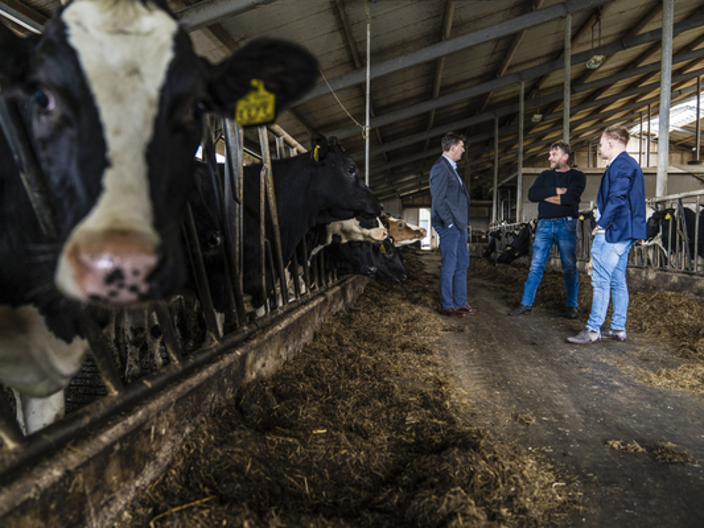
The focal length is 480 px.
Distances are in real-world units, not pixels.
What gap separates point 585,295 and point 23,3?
6733mm

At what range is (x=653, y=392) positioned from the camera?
9.15 ft

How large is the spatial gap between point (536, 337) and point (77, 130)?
12.9 ft

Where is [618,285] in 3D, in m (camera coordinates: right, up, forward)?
(2.11, -0.17, 3.84)

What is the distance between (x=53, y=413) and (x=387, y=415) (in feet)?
4.52

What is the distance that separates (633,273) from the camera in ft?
20.8

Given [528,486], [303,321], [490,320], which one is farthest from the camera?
[490,320]

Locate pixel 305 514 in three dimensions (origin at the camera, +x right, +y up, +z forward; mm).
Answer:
(-129, -694, 1324)

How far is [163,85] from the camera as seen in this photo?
51.3 inches

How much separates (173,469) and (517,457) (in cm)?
128

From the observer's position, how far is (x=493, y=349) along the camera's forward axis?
3.86 metres

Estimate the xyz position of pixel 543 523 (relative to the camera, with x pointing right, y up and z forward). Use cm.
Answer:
(59, -80, 150)

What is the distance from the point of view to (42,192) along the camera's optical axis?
144 cm

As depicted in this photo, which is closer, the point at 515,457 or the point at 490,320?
the point at 515,457

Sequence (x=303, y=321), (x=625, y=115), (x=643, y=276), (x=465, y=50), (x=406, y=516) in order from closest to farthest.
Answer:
(x=406, y=516)
(x=303, y=321)
(x=643, y=276)
(x=465, y=50)
(x=625, y=115)

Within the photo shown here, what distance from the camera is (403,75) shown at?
35.2ft

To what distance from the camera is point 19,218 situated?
156cm

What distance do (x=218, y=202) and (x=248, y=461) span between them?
146 centimetres

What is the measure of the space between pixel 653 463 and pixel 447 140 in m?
3.84

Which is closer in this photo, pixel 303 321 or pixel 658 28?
pixel 303 321

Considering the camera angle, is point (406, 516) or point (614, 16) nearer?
point (406, 516)

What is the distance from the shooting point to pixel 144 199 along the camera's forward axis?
1147mm

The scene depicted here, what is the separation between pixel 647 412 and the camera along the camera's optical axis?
2.48m
